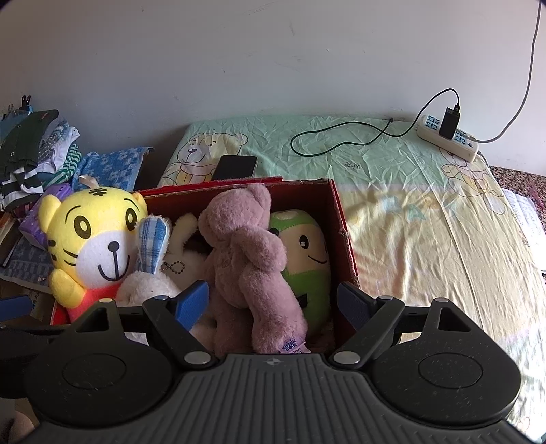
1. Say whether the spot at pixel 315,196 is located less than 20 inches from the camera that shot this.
yes
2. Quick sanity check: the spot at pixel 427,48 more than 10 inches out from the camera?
yes
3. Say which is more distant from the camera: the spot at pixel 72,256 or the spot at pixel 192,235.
the spot at pixel 192,235
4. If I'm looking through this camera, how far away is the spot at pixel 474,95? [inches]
roughly 18.9 inches
